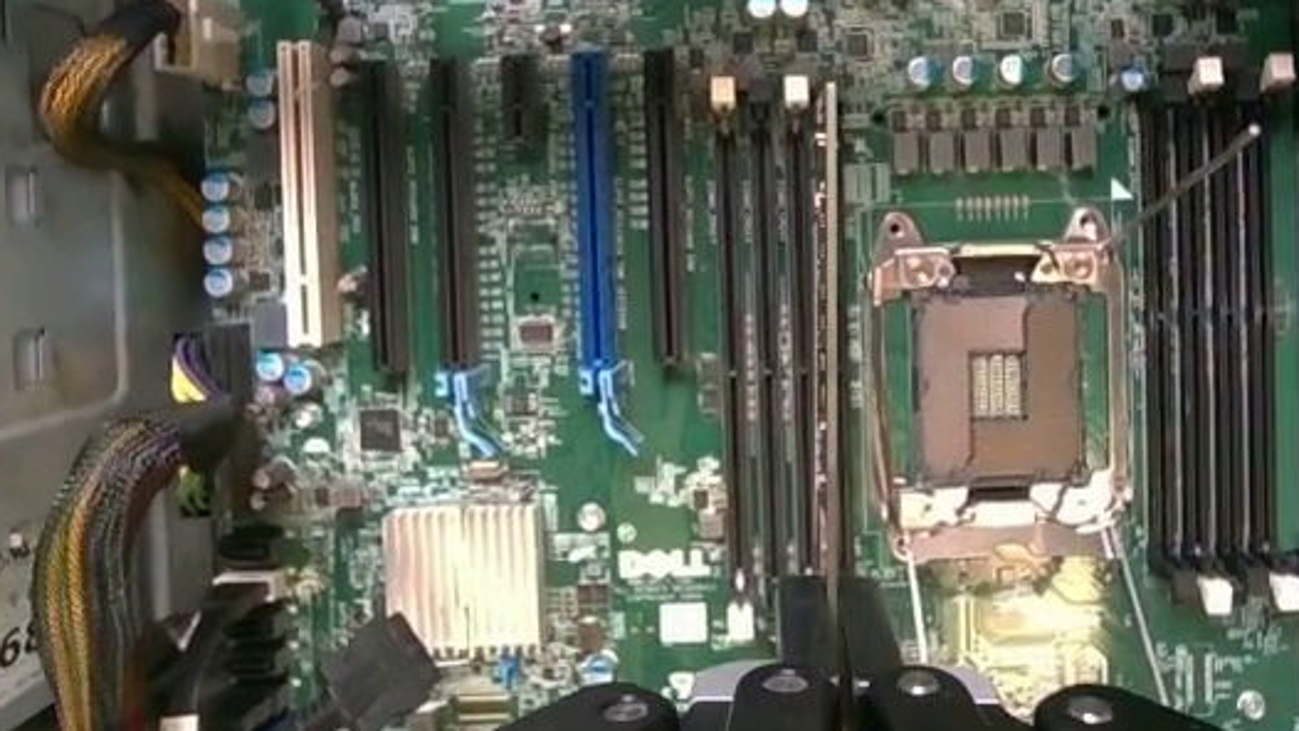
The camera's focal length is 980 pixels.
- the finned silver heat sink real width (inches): 2
